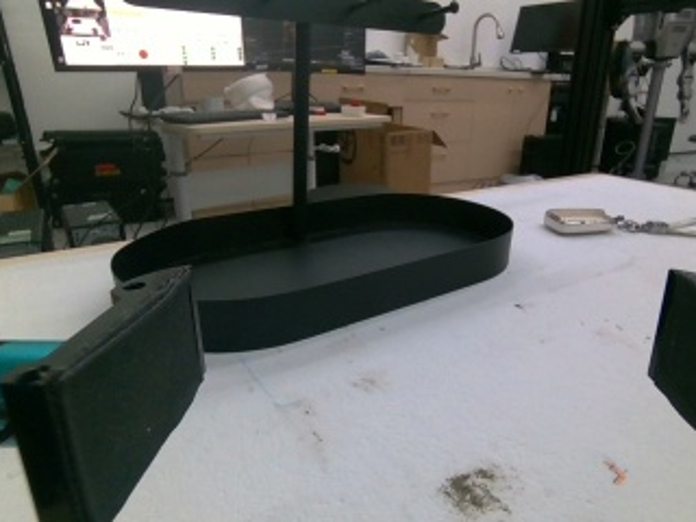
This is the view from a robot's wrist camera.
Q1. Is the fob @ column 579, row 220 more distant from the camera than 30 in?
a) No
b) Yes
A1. a)

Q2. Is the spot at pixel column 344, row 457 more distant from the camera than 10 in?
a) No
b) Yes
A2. a)

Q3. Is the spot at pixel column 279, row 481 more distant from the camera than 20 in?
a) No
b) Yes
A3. a)

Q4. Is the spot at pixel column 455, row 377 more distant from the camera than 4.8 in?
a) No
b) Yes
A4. b)

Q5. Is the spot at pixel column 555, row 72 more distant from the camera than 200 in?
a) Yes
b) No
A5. b)

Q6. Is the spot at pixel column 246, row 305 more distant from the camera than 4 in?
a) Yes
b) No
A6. a)

